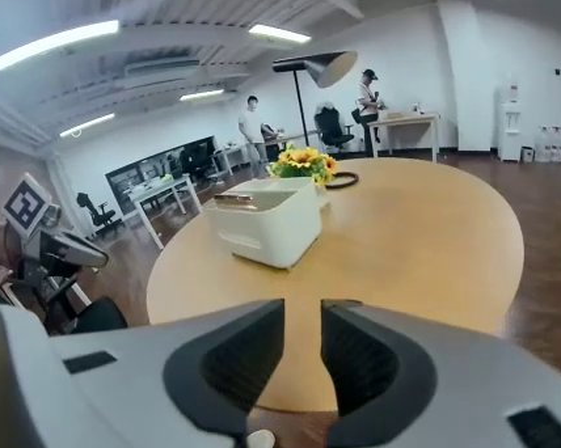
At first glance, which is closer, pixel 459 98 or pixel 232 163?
pixel 459 98

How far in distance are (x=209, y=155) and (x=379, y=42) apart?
17.631ft

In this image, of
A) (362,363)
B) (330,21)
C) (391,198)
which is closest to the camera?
(362,363)

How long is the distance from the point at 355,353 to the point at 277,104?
5.400 m

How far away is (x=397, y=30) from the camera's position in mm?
2183

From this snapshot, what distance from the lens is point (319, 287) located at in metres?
0.296

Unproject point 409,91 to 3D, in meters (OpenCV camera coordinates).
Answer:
(2.326, -2.418, 2.677)

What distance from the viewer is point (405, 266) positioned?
10.51 inches

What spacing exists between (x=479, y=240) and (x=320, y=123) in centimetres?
384.5

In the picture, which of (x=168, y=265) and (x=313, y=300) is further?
(x=168, y=265)

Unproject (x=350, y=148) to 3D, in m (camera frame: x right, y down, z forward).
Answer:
(1.425, -1.542, 3.697)

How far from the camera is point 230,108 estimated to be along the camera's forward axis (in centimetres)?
589.8

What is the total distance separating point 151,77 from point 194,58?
95.3cm

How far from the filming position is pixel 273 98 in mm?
4503

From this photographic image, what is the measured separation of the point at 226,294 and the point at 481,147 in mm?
4431

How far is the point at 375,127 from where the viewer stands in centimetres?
296.6

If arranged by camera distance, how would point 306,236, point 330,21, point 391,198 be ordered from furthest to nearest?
point 330,21, point 391,198, point 306,236

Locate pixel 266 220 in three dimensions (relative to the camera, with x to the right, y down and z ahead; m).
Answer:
(-0.021, -0.005, 0.305)

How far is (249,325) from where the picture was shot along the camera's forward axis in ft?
0.276

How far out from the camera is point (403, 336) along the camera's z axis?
60 millimetres

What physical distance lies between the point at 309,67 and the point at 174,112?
615.2 cm

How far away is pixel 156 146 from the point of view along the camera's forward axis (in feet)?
16.206

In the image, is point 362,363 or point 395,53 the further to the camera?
point 395,53
